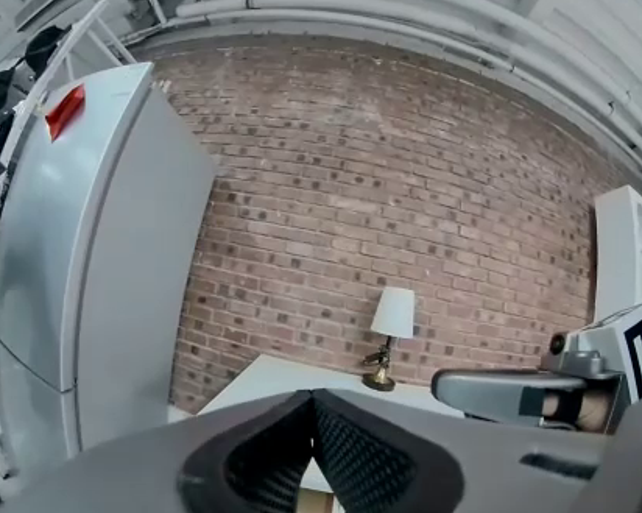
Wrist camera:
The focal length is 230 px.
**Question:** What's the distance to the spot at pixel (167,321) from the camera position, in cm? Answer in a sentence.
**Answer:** The depth of the spot at pixel (167,321) is 78.4 cm.

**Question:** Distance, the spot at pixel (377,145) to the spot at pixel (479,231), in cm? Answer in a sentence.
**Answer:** The distance from the spot at pixel (377,145) to the spot at pixel (479,231) is 62.2 cm.

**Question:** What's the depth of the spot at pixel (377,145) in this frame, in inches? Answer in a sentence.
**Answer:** The camera sees the spot at pixel (377,145) at a depth of 41.8 in.

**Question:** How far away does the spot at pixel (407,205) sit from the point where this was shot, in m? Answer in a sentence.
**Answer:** The distance between the lens and the spot at pixel (407,205) is 1.021 m.

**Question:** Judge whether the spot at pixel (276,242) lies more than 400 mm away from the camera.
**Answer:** yes

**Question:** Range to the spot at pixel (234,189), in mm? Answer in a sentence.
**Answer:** From where the picture was taken, the spot at pixel (234,189) is about 1026 mm away.

